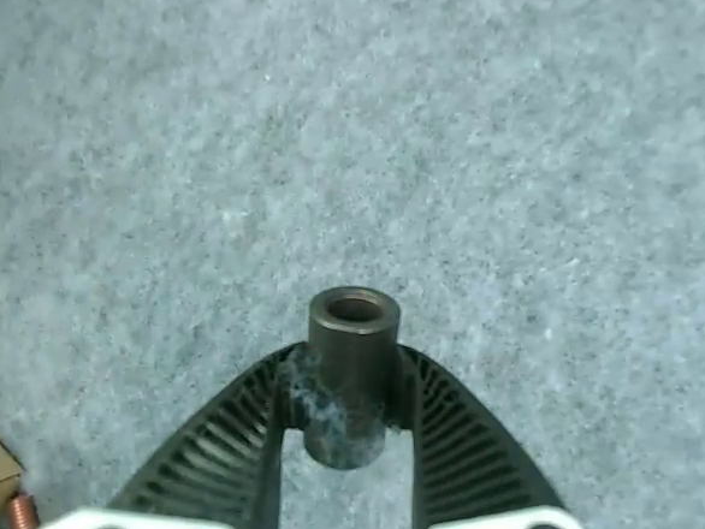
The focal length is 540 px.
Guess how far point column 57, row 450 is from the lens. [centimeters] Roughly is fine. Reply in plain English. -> In this image, the depth of point column 57, row 450 is roughly 21 centimeters.
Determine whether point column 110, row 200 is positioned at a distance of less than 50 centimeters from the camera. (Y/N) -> Y
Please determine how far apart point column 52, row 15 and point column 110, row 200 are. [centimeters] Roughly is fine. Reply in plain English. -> The Euclidean distance from point column 52, row 15 to point column 110, row 200 measures 8 centimeters.
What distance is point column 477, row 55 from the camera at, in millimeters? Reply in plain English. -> Point column 477, row 55 lies at roughly 159 millimeters from the camera.
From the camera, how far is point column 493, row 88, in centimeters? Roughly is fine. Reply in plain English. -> Looking through the camera, point column 493, row 88 is about 16 centimeters away.
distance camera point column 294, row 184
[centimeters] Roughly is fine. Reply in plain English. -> Measured from the camera, point column 294, row 184 is 18 centimeters away.
